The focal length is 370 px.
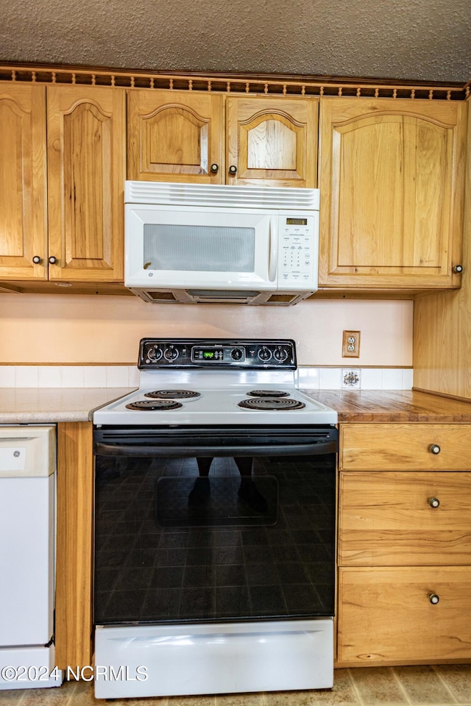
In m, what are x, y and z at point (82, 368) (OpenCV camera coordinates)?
(-0.75, 0.08, 1.80)

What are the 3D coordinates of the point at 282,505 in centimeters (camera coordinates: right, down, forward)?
(16, 51, 124)

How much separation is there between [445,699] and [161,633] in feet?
3.20

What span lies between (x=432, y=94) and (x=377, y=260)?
73 cm

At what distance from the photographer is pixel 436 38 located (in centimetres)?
149

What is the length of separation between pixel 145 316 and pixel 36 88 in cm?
99

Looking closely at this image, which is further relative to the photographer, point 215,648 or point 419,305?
point 419,305

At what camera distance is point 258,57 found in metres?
1.58

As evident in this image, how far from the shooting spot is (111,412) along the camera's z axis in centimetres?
122

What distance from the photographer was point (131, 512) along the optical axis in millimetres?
1204

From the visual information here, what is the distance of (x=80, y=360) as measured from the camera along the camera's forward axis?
181 cm

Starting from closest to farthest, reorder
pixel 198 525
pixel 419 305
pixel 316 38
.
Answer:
1. pixel 198 525
2. pixel 316 38
3. pixel 419 305

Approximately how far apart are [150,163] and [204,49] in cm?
55

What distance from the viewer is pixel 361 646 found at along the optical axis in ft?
4.21

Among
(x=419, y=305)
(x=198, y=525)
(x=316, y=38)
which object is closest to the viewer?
(x=198, y=525)

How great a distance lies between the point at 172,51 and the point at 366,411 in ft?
5.46

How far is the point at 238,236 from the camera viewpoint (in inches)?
57.3

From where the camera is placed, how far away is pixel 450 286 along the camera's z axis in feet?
5.11

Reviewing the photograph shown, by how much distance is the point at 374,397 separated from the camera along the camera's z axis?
5.36 ft

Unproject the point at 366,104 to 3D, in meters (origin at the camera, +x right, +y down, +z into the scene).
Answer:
(0.54, -1.02, 1.51)

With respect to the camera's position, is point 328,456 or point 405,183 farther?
point 405,183

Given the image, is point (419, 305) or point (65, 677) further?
point (419, 305)

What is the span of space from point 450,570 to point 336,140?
170 cm
